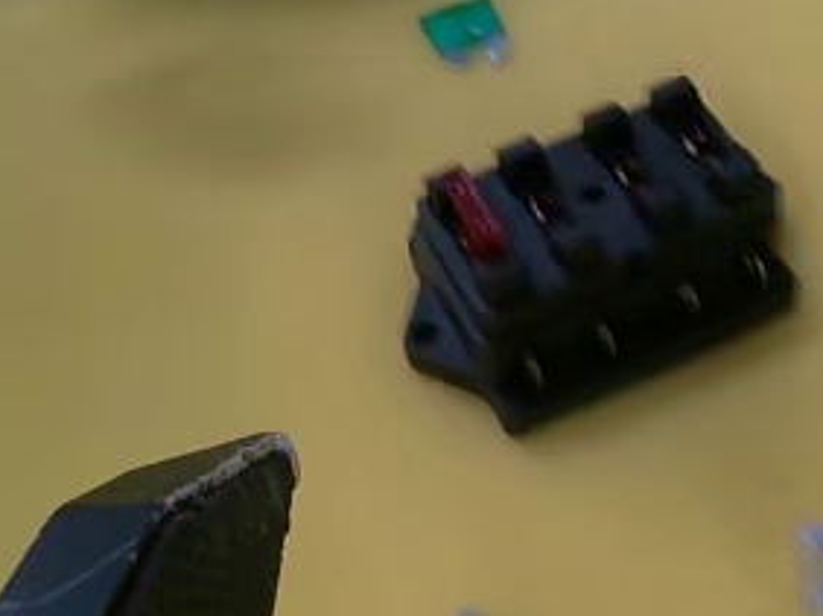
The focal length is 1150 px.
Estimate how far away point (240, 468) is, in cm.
9.3
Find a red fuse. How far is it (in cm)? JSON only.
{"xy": [483, 235], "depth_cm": 20.2}
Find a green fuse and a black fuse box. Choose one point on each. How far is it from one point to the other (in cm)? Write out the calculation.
Green fuse: at (462, 30), depth: about 27.8 cm
Black fuse box: at (614, 249), depth: about 20.4 cm
Gap in the image plane: about 7.1 cm
Depth gap = 27.8 - 20.4 = 7.4 cm
Straight-line distance = sqrt(gap in the image plane^2 + depth gap^2) = sqrt(7.1^2 + 7.4^2) = 10.3 cm
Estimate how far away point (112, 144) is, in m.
0.265
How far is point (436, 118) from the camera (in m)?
0.264
